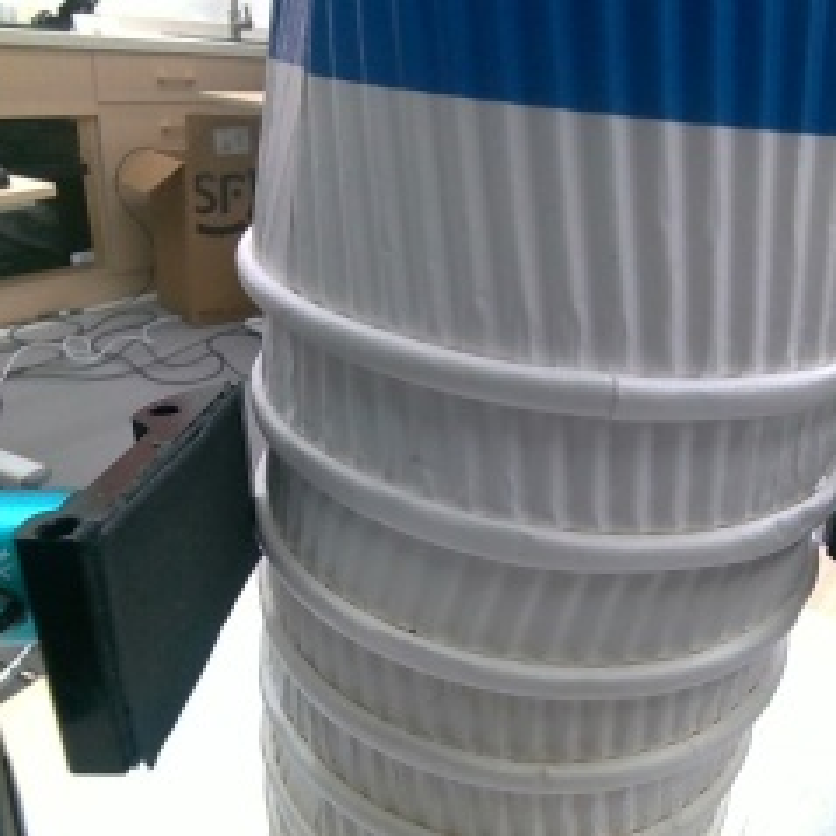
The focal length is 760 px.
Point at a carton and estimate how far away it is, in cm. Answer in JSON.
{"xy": [183, 187], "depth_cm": 227.6}
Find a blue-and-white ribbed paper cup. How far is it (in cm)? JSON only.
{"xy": [592, 183], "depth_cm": 5.3}
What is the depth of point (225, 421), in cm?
9.1
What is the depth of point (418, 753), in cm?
7.7
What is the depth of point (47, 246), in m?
2.37
